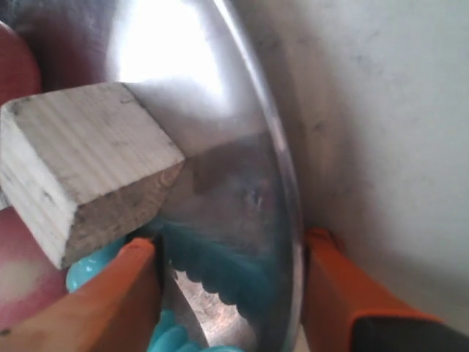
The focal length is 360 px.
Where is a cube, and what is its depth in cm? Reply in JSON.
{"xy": [81, 168], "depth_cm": 13.1}
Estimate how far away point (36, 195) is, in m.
0.14
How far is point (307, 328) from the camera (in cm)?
10.8
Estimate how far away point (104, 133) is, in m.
0.14
